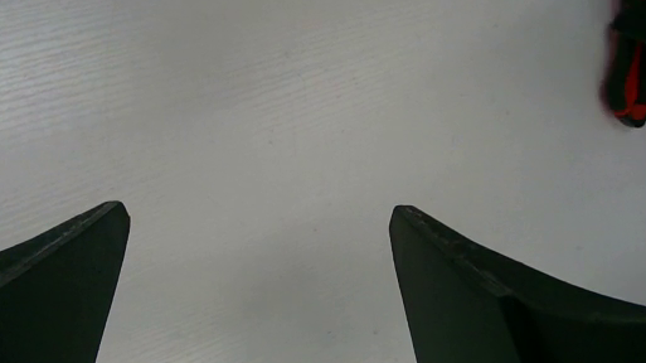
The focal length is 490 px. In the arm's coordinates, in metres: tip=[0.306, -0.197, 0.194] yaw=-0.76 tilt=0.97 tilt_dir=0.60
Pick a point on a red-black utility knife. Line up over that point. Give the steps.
Red-black utility knife: pixel (632, 77)
Where the gripper would land: (187, 198)
Gap right in the image ≈ 0.345 m
Gap up in the image ≈ 0.097 m
Image right, in the arm's axes = (cos(yaw), sin(yaw)) = (cos(-0.76), sin(-0.76)) = (0.725, -0.689)
Image up, in the arm's axes = (-sin(yaw), cos(yaw)) = (0.689, 0.725)
Move = gap right · image right + gap up · image up = 0.345 · (0.725, -0.689) + 0.097 · (0.689, 0.725) = (0.317, -0.167) m
Goal = tip + move = (0.306, -0.197) + (0.317, -0.167) = (0.623, -0.364) m
Length of the move = √(0.317² + (-0.167)²) = 0.358 m
Already lined up (within 0.02 m)? 0.358 ≥ 0.02, so no
